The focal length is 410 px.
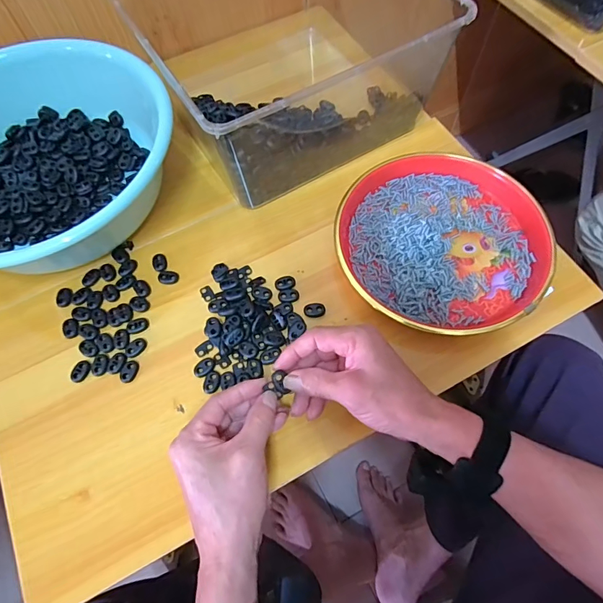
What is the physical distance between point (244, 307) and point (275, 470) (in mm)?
154

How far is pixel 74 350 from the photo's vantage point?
407 millimetres

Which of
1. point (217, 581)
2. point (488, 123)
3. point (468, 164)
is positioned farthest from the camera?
point (488, 123)

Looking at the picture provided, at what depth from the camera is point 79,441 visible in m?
0.370

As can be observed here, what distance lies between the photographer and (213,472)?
0.985 feet

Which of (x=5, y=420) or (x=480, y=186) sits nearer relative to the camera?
(x=5, y=420)

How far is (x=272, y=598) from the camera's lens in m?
0.309

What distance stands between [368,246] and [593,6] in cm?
46.2

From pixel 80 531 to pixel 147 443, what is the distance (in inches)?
3.23

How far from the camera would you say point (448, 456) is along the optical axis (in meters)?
0.324

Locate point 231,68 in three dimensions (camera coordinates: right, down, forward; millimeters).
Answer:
(-103, -346, 612)

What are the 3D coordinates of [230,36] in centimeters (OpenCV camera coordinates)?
(-10.2, -37.9, 58.8)

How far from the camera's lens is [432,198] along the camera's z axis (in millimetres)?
471

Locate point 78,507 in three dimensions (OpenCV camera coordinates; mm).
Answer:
(-190, 175, 349)

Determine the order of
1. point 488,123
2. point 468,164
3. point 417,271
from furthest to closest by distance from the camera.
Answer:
point 488,123 → point 468,164 → point 417,271

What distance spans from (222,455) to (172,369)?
0.127 meters

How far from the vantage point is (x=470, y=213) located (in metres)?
0.461

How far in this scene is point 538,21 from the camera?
590 mm

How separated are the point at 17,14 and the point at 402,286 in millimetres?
521

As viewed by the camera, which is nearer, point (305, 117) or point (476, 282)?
point (476, 282)

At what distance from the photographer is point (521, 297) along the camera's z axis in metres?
0.415

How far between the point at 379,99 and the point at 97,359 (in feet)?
1.490
